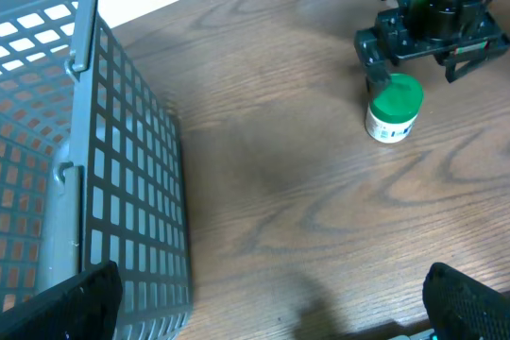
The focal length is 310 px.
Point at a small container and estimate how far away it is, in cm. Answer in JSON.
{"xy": [394, 109], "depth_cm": 38.2}
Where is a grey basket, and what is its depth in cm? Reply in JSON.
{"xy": [76, 202], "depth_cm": 19.8}
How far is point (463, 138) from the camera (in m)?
0.450
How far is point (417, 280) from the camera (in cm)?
39.3
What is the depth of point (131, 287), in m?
0.263
